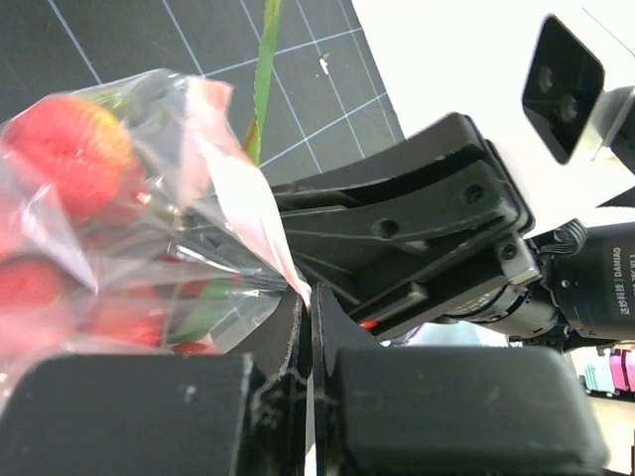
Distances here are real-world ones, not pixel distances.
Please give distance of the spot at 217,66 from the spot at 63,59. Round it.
15cm
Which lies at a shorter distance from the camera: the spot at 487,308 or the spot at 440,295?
the spot at 440,295
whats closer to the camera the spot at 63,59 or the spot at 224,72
the spot at 63,59
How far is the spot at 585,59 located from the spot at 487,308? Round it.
11cm
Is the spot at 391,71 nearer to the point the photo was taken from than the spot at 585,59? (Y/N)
N
